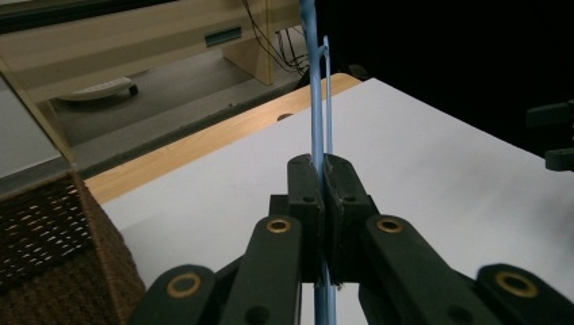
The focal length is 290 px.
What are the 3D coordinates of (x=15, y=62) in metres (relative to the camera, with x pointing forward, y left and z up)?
(1.066, 0.991, 0.364)

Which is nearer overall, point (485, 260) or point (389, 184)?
point (485, 260)

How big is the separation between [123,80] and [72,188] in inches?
63.22

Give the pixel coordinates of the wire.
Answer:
[318,102]

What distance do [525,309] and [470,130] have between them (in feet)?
1.963

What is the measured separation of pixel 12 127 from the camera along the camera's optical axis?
1.124m

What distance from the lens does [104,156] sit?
1378mm

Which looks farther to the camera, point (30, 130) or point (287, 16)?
point (287, 16)

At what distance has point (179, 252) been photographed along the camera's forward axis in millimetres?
380

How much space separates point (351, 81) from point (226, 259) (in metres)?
0.528

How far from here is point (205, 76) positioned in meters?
1.915

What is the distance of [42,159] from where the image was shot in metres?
1.248

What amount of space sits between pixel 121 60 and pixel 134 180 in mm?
1028

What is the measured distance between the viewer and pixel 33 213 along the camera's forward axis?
12.53 inches

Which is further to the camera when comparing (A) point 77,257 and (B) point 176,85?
(B) point 176,85

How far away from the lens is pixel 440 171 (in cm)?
47.9

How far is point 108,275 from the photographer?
22.9 cm

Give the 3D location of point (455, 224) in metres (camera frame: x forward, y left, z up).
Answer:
(0.407, -0.235, -0.086)
